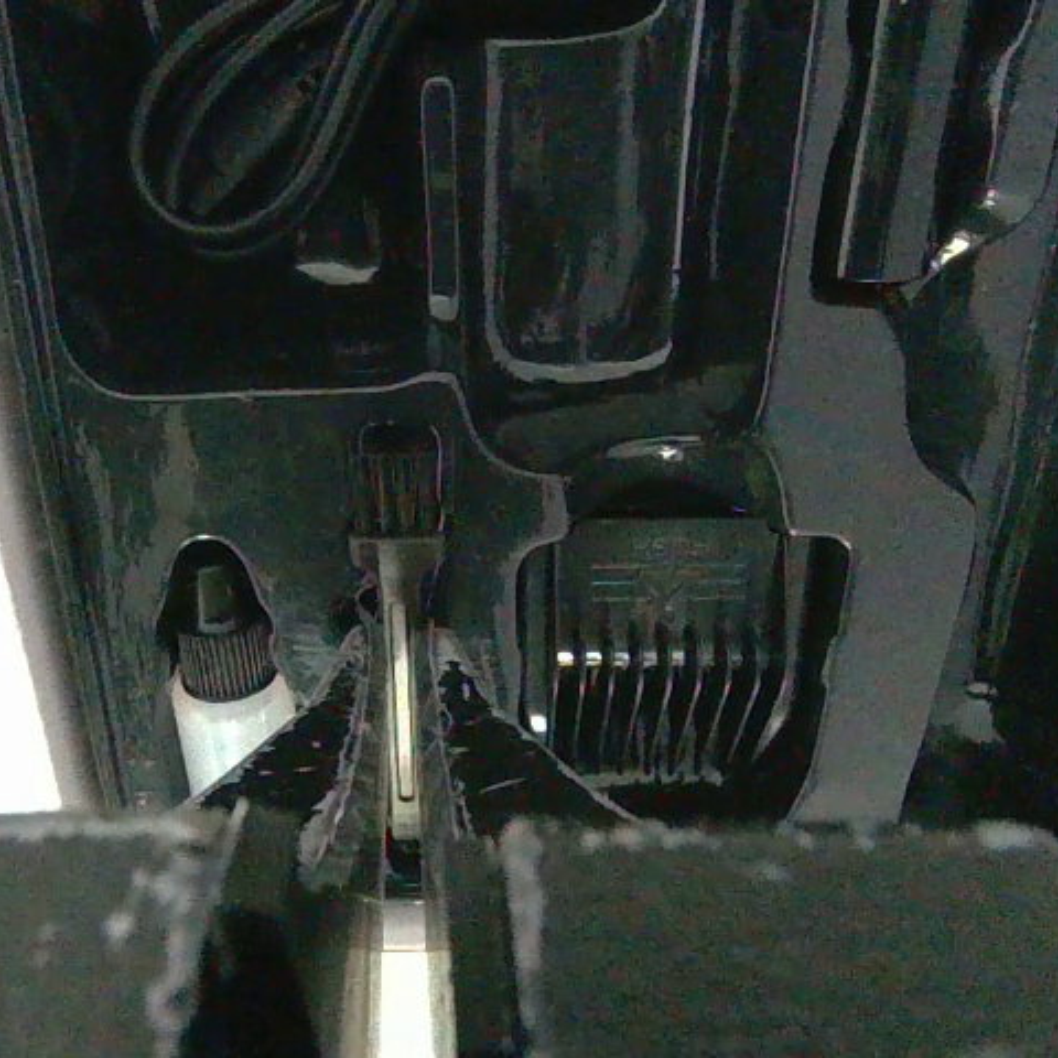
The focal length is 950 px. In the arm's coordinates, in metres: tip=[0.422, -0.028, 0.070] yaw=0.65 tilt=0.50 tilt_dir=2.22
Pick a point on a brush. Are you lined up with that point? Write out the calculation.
Brush: pixel (395, 497)
Spot straight below the gripper: (403, 629)
Error right in the image ≈ -0.001 m
Error up in the image ≈ 0.025 m
Image right, in the arm's axes = (cos(yaw), sin(yaw)) = (cos(0.65), sin(0.65)) = (0.796, 0.605)
Image up, in the arm's axes = (-sin(yaw), cos(yaw)) = (-0.605, 0.796)
Move = error right × image right + error up × image up = -0.001 × (0.796, 0.605) + 0.025 × (-0.605, 0.796) = (-0.016, 0.019) m
New position = tip + move = (0.422, -0.028) + (-0.016, 0.019) = (0.406, -0.009) m
Length of the move = √((-0.016)² + 0.019²) = 0.025 m
Lined up (within 0.02 m)? 0.025 ≥ 0.02, so no
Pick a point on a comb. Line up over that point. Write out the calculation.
Comb: pixel (673, 629)
Spot straight below the gripper: (403, 629)
Error right in the image ≈ 0.045 m
Error up in the image ≈ -0.002 m
Image right, in the arm's axes = (cos(yaw), sin(yaw)) = (cos(0.65), sin(0.65)) = (0.796, 0.605)
Image up, in the arm's axes = (-sin(yaw), cos(yaw)) = (-0.605, 0.796)
Move = error right × image right + error up × image up = 0.045 × (0.796, 0.605) + (-0.002) × (-0.605, 0.796) = (0.037, 0.026) m
New position = tip + move = (0.422, -0.028) + (0.037, 0.026) = (0.459, -0.002) m
Length of the move = √(0.037² + 0.026²) = 0.045 m
Lined up to begin with (within 0.02 m)? 0.045 ≥ 0.02, so no
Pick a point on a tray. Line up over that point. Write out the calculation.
Tray: pixel (876, 508)
Spot straight below the gripper: (403, 629)
Error right in the image ≈ 0.072 m
Error up in the image ≈ 0.021 m
Image right, in the arm's axes = (cos(yaw), sin(yaw)) = (cos(0.65), sin(0.65)) = (0.796, 0.605)
Image up, in the arm's axes = (-sin(yaw), cos(yaw)) = (-0.605, 0.796)
Move = error right × image right + error up × image up = 0.072 × (0.796, 0.605) + 0.021 × (-0.605, 0.796) = (0.045, 0.060) m
New position = tip + move = (0.422, -0.028) + (0.045, 0.060) = (0.467, 0.032) m
Length of the move = √(0.045² + 0.060²) = 0.075 m
Lined up to begin with (within 0.02 m)? 0.075 ≥ 0.02, so no
